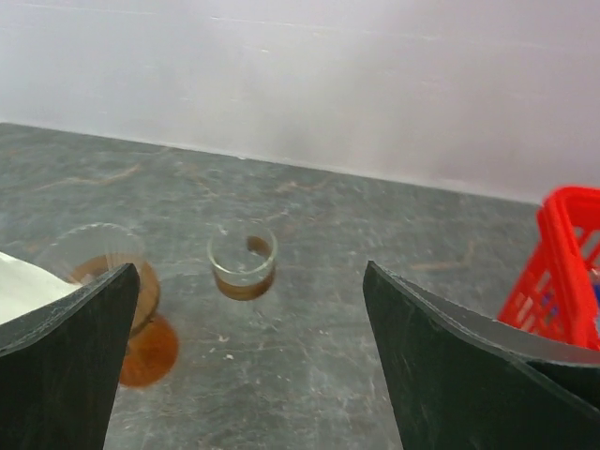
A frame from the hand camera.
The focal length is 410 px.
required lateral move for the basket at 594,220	right
